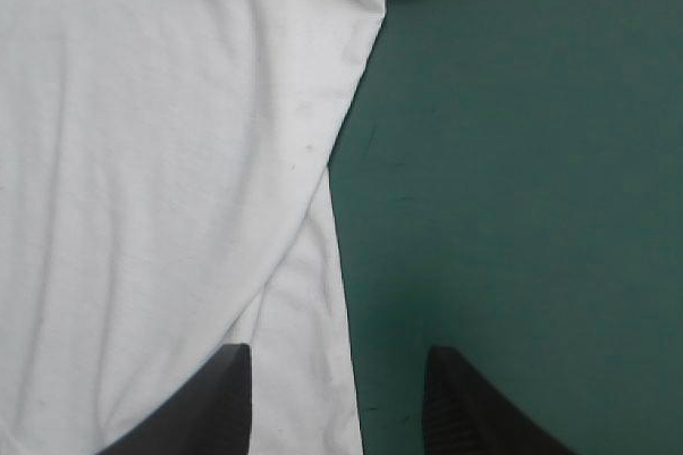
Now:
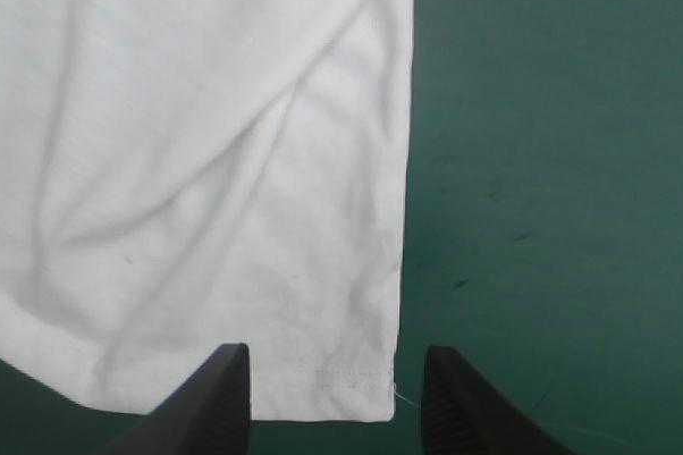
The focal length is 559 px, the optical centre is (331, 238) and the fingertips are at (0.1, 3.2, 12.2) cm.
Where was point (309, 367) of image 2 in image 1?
out of view
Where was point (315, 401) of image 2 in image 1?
out of view
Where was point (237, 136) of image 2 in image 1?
[228, 330]
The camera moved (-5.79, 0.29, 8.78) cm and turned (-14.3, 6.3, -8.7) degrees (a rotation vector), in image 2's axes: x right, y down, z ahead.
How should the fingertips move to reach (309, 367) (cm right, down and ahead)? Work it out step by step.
In image 1: out of view, so can't triangulate
Depth ≈ 24.1 cm
Right of the camera = (x − centre x) × depth ÷ focal length = (309 − 331) × 24.1 ÷ 559 = -0.9 cm
Down from the camera = (y − centre y) × depth ÷ focal length = (367 − 238) × 24.1 ÷ 559 = 5.6 cm
Offset = (right, down, depth) − fingertips = (-0.9, 5.6, 24.1) − (0.1, 3.2, 12.2) = (-1.0, 2.4, 11.9) cm
Would closing now pinch that exact spot? no
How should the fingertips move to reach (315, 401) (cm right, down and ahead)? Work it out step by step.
In image 1: out of view, so can't triangulate
Depth ≈ 24.4 cm
Right of the camera = (x − centre x) × depth ÷ focal length = (315 − 331) × 24.4 ÷ 559 = -0.7 cm
Down from the camera = (y − centre y) × depth ÷ focal length = (401 − 238) × 24.4 ÷ 559 = 7.1 cm
Offset = (right, down, depth) − fingertips = (-0.7, 7.1, 24.4) − (0.1, 3.2, 12.2) = (-0.8, 3.9, 12.2) cm
Would closing now pinch that exact spot? no
